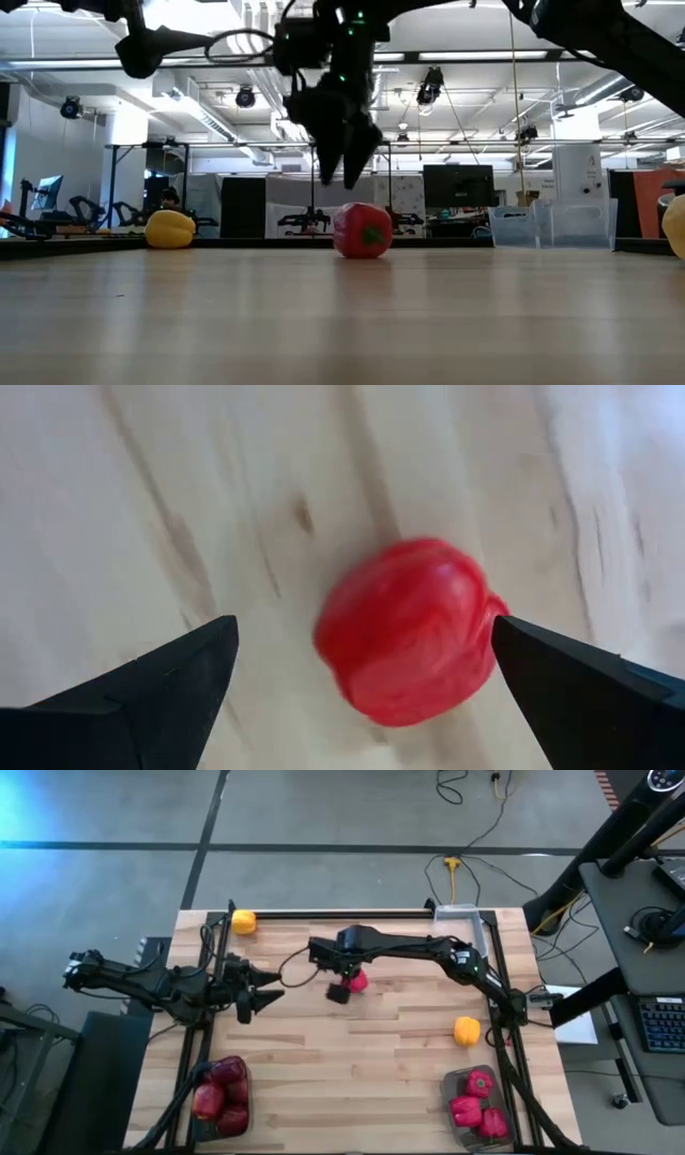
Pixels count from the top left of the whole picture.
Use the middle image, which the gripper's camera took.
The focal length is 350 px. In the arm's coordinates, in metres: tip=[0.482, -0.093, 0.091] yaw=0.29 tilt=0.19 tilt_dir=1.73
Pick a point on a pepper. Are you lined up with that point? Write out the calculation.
Pepper: at (410, 629)
Where the gripper would land: (357, 590)
Gap right in the picture ≈ 0.022 m
Gap up in the picture ≈ -0.014 m
Picture right, in the arm's axes = (cos(yaw), sin(yaw)) = (cos(0.29), sin(0.29)) = (0.958, 0.286)
Picture up, in the arm's axes = (-sin(yaw), cos(yaw)) = (-0.286, 0.958)
Move = gap right × picture right + gap up × picture up = 0.022 × (0.958, 0.286) + (-0.014) × (-0.286, 0.958) = (0.025, -0.007) m
Goal = tip + move = (0.482, -0.093) + (0.025, -0.007) = (0.507, -0.100) m
Distance to move = √(0.025² + (-0.007)²) = 0.026 m
Lined up (within 0.02 m)? 0.026 ≥ 0.02, so no
